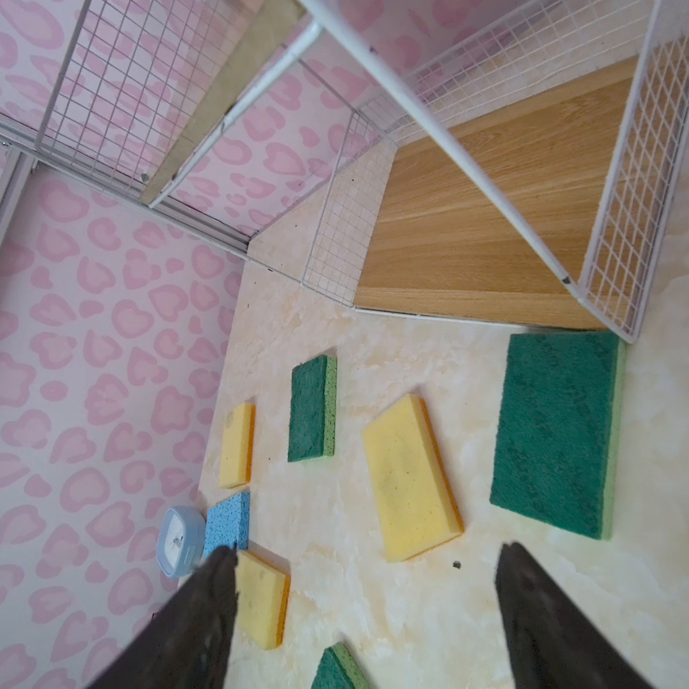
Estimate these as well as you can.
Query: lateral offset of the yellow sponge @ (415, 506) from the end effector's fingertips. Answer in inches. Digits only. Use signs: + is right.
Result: +1.7
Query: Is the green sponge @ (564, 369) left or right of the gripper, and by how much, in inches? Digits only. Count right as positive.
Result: +5.2
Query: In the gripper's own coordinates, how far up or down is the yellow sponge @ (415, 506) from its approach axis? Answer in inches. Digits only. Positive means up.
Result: -6.3
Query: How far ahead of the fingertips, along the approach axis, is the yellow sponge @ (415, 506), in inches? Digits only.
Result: 6.4
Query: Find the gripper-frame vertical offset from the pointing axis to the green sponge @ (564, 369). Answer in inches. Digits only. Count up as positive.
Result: -1.5
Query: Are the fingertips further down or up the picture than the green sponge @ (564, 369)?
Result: down
